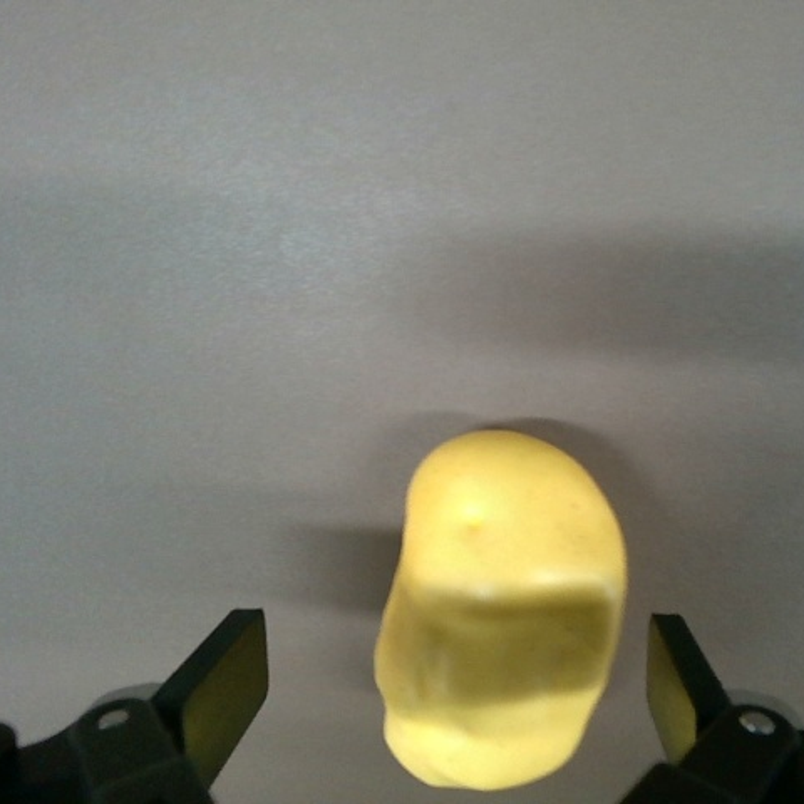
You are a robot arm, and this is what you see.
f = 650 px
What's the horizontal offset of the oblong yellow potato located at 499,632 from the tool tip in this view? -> Right by 1.1 cm.
